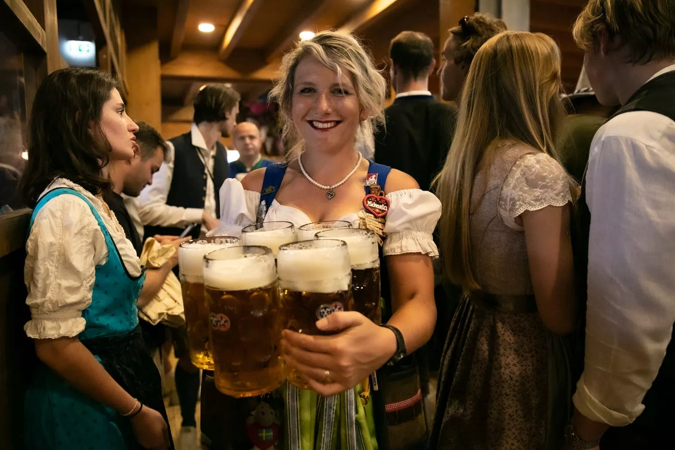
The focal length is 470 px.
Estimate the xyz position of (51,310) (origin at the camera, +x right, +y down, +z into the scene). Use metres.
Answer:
(-0.62, 0.19, 1.03)

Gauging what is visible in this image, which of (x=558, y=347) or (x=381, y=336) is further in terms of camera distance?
(x=558, y=347)

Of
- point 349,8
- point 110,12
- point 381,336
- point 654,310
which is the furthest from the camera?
point 349,8

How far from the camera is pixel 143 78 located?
4.44 meters

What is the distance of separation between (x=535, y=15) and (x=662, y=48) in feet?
10.00

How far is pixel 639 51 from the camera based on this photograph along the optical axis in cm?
112

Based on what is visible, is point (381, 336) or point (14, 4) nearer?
point (381, 336)

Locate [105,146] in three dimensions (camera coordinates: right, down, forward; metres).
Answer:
(-0.62, -0.21, 1.27)

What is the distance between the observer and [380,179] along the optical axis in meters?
1.20

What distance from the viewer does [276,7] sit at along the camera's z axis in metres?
4.19

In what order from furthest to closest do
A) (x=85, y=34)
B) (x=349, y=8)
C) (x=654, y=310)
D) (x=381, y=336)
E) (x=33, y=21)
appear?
(x=349, y=8), (x=85, y=34), (x=33, y=21), (x=654, y=310), (x=381, y=336)

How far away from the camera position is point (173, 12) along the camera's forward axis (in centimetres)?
442

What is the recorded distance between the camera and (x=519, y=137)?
4.38 feet

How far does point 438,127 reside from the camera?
8.10ft

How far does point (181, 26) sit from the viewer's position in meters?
4.30

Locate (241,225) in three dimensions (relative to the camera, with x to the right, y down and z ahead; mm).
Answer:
(-249, 1, 1229)

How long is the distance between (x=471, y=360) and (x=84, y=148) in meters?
1.23

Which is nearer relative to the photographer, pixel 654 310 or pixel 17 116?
pixel 654 310

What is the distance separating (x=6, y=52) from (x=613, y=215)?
4.90 ft

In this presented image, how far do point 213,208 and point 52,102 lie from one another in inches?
72.6

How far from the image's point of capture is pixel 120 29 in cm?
412

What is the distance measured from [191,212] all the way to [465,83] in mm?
1861

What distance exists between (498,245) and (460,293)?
2.13 feet
